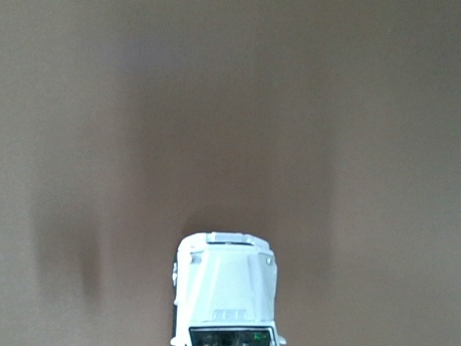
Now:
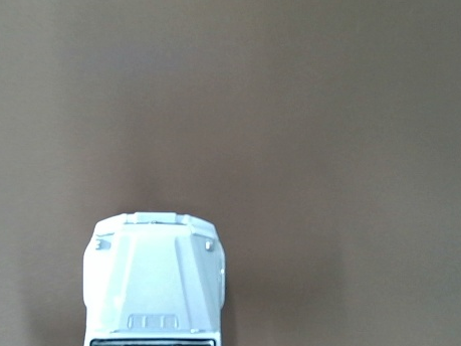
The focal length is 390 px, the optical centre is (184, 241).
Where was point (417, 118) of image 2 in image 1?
[426, 119]
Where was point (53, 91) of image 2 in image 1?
[117, 76]
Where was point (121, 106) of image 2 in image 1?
[175, 93]
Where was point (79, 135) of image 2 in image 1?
[138, 118]
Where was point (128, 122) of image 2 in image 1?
[180, 108]
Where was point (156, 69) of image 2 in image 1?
[208, 62]
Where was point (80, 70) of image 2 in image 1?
[141, 58]
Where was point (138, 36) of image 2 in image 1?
[194, 29]
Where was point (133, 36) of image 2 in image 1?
[189, 29]
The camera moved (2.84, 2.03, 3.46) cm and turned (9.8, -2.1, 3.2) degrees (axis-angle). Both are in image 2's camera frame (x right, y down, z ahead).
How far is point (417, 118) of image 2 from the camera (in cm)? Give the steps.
In image 1: (426, 119)
Lens distortion: small
With the camera's turn undone = (426, 119) rotated by (-9.8, 2.1, -3.2) degrees = (431, 174)
Parallax in y = 174 − 118 = 56 px
Pixels from centre = 174 − 241 = -67 px
Depth = (focal length × move down − pixels from centre × move ahead) / parallax = (390 × 2.03 − (-67) × 3.46) / 56 = (791.7 − (-231.82)) / 56 = 1023.52 / 56 = 18.3 cm
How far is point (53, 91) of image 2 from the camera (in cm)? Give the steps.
In image 1: (117, 76)
Lens distortion: small
With the camera's turn undone = (117, 76) rotated by (-9.8, 2.1, -3.2) degrees = (128, 154)
Parallax in x = 128 − 53 = 75 px
Pixels from centre = 128 − 184 = -56 px
Depth = (focal length × move right − pixels from centre × move ahead) / parallax = (390 × 2.84 − (-56) × 3.46) / 75 = (1107.6 − (-193.76)) / 75 = 1301.36 / 75 = 17.4 cm
